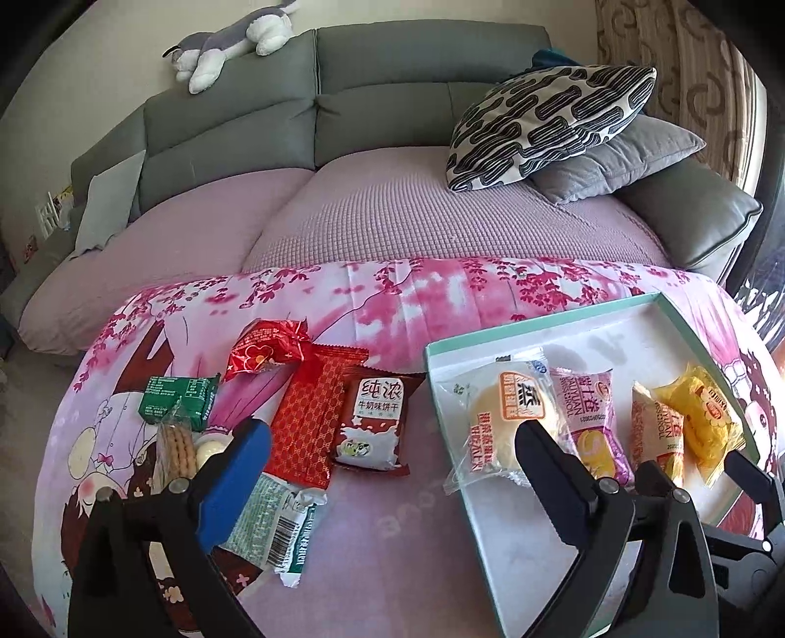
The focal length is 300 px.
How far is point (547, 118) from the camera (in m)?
0.306
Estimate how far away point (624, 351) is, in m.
0.220
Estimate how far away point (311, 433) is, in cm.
19.8
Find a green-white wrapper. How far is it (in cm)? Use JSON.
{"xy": [275, 529], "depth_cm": 13.9}
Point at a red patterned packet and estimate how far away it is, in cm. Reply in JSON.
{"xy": [308, 421], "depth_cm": 20.4}
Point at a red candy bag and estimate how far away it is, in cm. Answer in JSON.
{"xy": [265, 346], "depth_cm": 22.0}
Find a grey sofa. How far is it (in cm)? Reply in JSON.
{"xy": [392, 98], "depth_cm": 63.4}
